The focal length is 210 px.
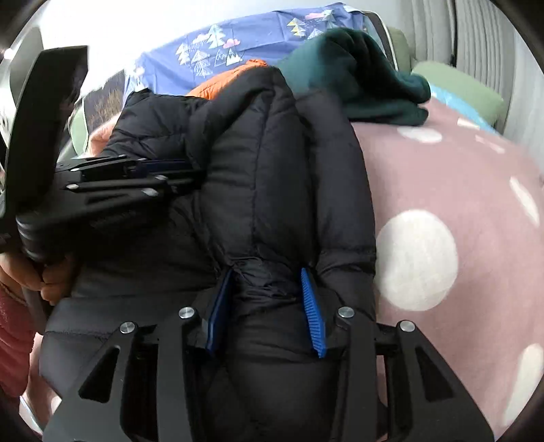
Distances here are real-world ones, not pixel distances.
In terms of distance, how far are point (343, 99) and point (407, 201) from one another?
0.527 ft

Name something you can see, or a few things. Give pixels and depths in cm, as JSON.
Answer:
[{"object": "polka-dot bedspread", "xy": [442, 176], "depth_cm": 14.3}]

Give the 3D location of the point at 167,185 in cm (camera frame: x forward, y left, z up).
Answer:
(12.8, 7.0, 2.4)

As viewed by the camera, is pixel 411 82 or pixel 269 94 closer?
pixel 269 94

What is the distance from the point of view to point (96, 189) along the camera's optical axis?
0.088 m

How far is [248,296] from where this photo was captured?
0.102 m

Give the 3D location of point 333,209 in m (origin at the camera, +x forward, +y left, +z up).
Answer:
(0.113, -0.034, 0.007)

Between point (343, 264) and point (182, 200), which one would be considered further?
point (182, 200)

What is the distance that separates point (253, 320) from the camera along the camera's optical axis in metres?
0.093

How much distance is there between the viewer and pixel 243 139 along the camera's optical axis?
119 millimetres

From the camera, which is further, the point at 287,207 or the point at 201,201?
the point at 201,201

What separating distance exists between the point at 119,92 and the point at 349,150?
4.678ft

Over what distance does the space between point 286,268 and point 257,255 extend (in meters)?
0.017

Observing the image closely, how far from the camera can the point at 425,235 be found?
11.7 cm

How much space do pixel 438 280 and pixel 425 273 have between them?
0.44 inches

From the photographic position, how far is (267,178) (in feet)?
0.357

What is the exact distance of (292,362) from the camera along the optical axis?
0.248ft

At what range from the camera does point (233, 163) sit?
4.73 inches
